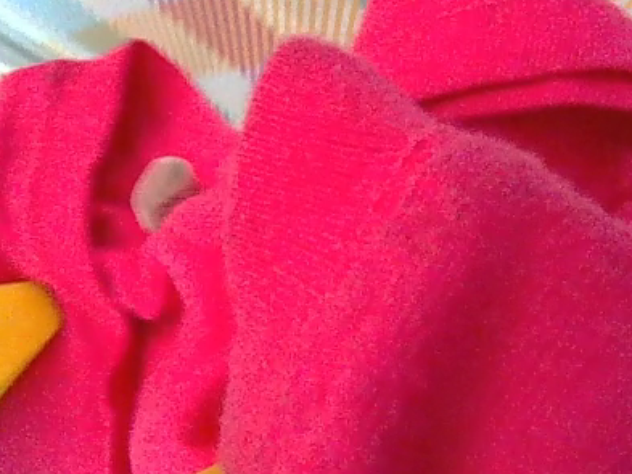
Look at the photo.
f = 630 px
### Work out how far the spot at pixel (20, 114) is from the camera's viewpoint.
Approximately 186 millimeters.

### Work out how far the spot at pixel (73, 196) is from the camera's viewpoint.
Approximately 174 millimeters.

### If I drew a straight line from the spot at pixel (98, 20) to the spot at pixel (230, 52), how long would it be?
Approximately 129 millimeters.

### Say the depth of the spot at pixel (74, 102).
Approximately 185 millimeters.

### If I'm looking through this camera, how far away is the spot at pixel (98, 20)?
Approximately 545 millimeters.

